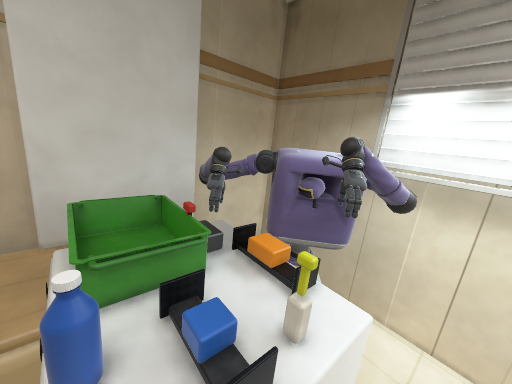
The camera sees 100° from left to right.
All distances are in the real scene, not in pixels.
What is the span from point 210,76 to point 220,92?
5.94 inches

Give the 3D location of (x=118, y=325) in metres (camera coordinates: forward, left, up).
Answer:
(0.512, 0.327, -0.317)

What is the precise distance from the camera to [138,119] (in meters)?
1.407

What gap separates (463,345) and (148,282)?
190.0 cm

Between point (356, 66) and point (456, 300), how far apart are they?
5.782ft

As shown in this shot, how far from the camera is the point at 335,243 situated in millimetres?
1037

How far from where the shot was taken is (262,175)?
8.221 feet

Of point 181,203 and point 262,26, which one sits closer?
point 181,203

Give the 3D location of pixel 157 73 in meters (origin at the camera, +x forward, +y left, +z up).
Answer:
(1.411, 0.645, 0.776)

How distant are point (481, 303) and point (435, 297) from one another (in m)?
0.217

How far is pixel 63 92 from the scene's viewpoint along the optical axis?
115.2cm

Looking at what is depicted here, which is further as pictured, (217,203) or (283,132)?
(283,132)

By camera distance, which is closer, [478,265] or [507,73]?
[507,73]

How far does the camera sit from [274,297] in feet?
2.165

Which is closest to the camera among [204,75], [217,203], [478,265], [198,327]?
[198,327]

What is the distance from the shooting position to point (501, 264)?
3.941 ft

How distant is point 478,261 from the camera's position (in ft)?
4.164

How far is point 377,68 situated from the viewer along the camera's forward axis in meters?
1.575

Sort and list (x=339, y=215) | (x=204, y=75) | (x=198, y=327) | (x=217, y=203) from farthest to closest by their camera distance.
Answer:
(x=204, y=75), (x=339, y=215), (x=217, y=203), (x=198, y=327)

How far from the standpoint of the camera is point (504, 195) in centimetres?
108.1

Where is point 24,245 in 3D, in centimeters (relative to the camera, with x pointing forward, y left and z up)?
(133.7, 143.7, -33.2)

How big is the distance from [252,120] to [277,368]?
2.084 meters

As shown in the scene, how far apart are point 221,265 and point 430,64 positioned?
1589 millimetres
